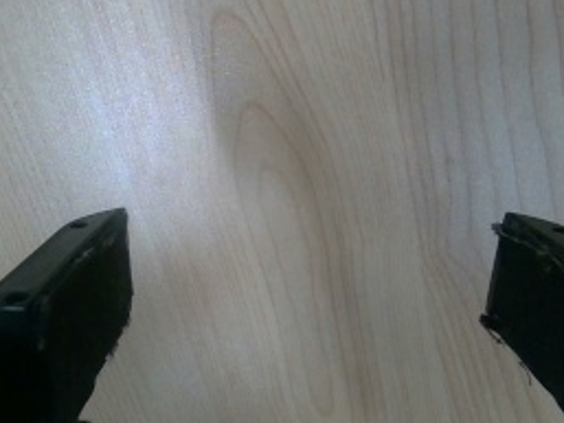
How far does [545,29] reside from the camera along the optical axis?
0.504 feet

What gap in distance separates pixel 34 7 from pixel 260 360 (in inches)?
5.76

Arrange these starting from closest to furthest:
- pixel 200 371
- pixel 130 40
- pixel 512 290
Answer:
pixel 512 290 → pixel 130 40 → pixel 200 371

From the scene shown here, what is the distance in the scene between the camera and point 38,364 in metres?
0.064

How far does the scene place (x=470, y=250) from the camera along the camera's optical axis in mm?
175

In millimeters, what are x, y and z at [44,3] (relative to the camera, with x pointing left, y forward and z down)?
(75, 148, -66)

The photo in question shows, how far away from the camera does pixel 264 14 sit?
15.0cm

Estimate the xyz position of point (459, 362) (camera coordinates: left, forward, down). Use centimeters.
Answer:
(-6.9, 18.8, 5.9)

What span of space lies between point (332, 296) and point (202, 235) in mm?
53

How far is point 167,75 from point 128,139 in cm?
2.5

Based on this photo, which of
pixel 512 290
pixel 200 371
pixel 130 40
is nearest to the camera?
pixel 512 290

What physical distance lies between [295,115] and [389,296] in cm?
7.6

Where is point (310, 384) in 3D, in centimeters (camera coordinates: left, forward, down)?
(-1.1, 18.9, 6.9)

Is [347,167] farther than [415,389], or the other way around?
[415,389]

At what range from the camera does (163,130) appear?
0.524 ft

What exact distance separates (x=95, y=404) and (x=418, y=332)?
0.432ft

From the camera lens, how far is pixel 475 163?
166mm

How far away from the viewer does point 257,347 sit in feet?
0.602

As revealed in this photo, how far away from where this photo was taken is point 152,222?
16.8 cm

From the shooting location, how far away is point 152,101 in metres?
0.157

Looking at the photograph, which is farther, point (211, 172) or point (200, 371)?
point (200, 371)

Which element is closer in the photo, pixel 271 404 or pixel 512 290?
pixel 512 290

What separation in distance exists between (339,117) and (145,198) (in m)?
0.072
